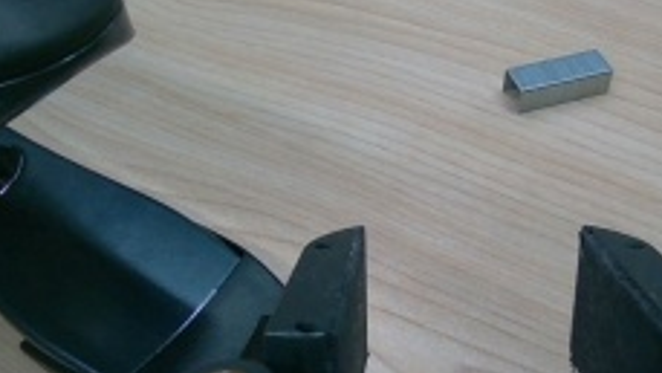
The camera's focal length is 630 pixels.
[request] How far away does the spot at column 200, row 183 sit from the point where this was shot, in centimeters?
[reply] 20.4 centimeters
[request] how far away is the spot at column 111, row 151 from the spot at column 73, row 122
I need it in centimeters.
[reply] 2.2 centimeters
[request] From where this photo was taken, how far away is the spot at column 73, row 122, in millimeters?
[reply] 229 millimeters
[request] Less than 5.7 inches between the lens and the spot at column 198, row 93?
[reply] no
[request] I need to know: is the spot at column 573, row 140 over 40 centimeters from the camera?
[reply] no
